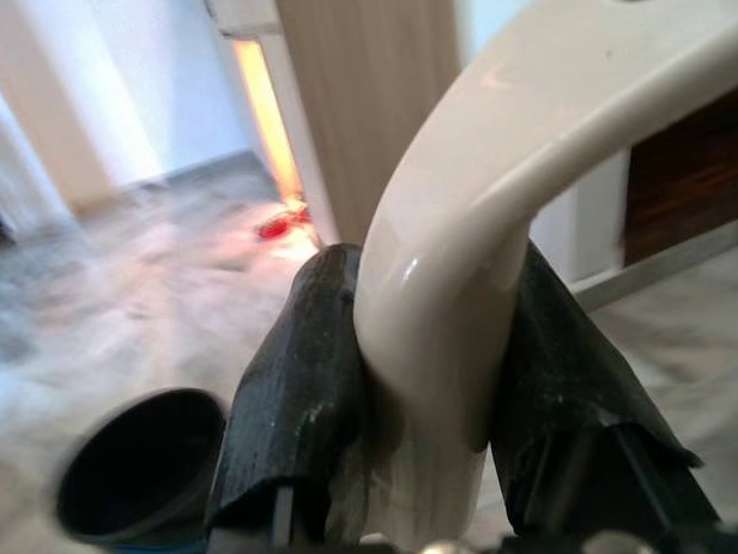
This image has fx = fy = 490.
**Question:** I want to know how far the surface at 391,360 is from the camera. I need it in inches. Use a full sentence.
**Answer:** The surface at 391,360 lies at roughly 2.5 inches from the camera.

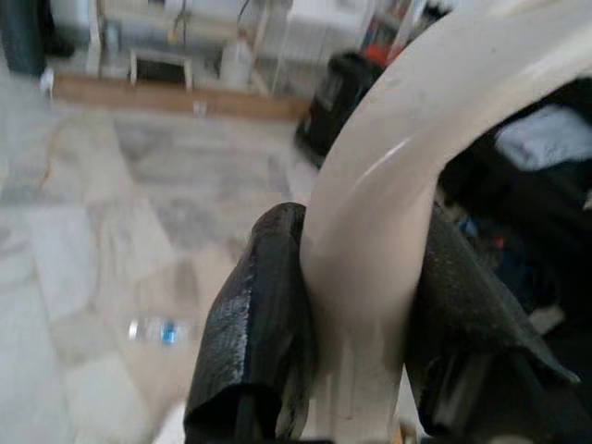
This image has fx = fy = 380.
**Question:** I want to know how far the surface at 316,265 is from the camera. I need it in inches. Use a full sentence.
**Answer:** The surface at 316,265 lies at roughly 2.4 inches from the camera.

